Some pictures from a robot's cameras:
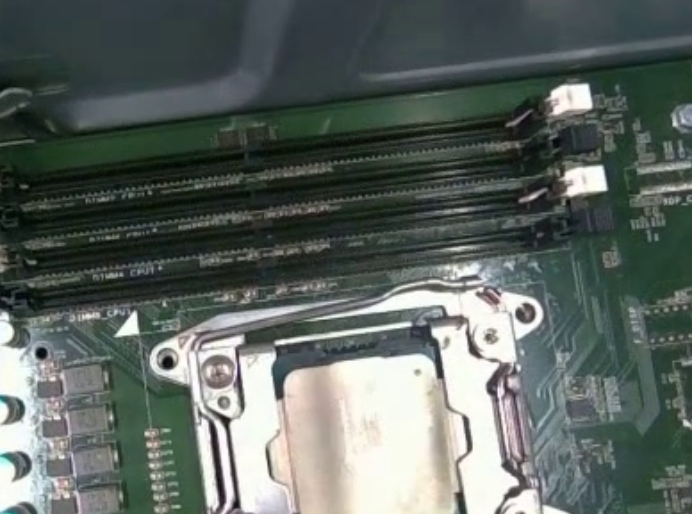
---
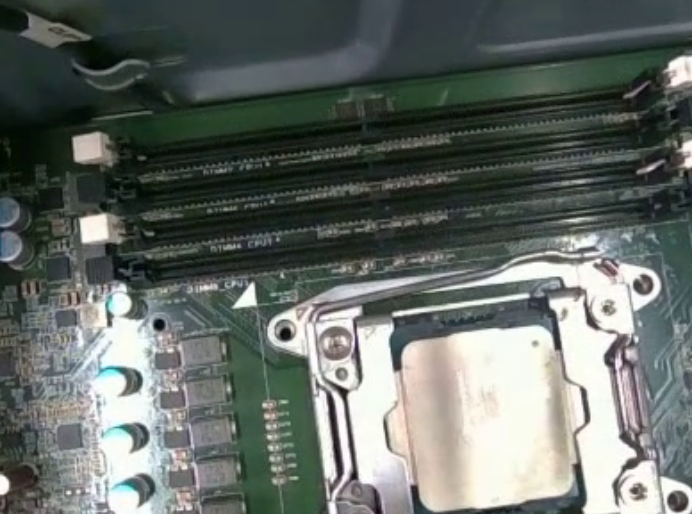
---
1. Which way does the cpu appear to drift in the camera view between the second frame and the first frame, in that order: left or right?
Left.
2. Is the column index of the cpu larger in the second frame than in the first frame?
Yes.
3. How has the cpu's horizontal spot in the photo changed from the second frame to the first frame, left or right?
Left.
